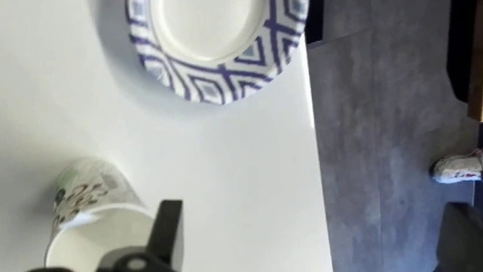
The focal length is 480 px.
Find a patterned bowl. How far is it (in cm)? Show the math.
Location: (218, 2)
Endpoints: (127, 17), (306, 17)
Size in pixels = 306 - 127 = 179 px
Physical size ≈ 14.8 cm
Distance from the camera = focal length × physical size / size in pixels = 480 × 14.8 / 179 = 39.7 cm
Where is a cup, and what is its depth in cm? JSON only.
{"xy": [102, 224], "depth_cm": 44.0}
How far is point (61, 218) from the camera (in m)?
0.342
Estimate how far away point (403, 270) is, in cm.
218.9
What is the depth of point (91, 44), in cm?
38.7
